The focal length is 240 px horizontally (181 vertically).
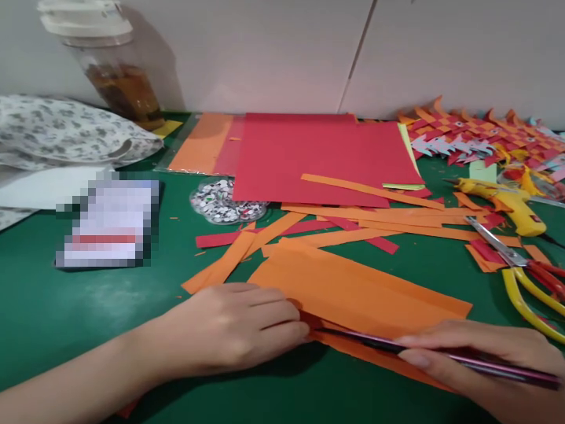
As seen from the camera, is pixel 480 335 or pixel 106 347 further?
pixel 106 347

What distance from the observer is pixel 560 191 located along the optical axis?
379 millimetres

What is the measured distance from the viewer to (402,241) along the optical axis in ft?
0.960

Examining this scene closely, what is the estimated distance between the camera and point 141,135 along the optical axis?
1.178ft

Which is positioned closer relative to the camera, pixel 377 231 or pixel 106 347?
pixel 106 347

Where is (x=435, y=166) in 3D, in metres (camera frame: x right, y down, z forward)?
(0.262, -0.104, 0.411)

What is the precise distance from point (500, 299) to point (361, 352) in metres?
0.178

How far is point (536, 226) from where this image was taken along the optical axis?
299 mm

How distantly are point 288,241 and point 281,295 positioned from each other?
0.098 m

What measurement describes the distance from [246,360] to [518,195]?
0.435 meters

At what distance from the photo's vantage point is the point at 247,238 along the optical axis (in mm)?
283

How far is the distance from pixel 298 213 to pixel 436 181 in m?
0.240

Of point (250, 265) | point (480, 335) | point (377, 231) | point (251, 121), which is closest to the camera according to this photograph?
point (480, 335)

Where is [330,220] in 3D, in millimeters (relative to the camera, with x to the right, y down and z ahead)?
(61, 15, 308)

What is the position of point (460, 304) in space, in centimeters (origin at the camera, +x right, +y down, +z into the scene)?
(17.6, 12.2, 22.8)

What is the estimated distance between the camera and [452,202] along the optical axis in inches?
13.57

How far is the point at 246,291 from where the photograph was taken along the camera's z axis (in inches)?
7.28

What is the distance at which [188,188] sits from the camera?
0.331 meters

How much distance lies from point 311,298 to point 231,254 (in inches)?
4.13

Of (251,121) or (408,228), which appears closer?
(408,228)

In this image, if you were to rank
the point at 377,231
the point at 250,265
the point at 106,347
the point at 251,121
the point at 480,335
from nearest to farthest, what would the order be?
the point at 480,335 → the point at 106,347 → the point at 250,265 → the point at 377,231 → the point at 251,121

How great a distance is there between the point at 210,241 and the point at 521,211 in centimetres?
41.2

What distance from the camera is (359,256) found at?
0.270m
